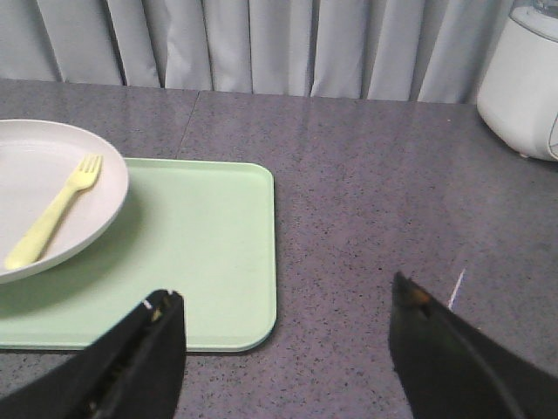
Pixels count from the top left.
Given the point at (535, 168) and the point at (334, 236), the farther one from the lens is the point at (535, 168).
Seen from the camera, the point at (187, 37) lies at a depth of 69 centimetres.
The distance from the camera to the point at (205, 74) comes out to 74 centimetres.
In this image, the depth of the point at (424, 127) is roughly 68 centimetres.
